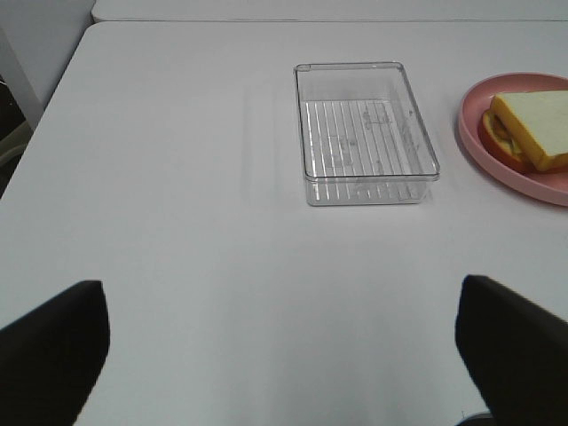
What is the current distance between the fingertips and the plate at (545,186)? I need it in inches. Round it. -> Distance is 16 inches.
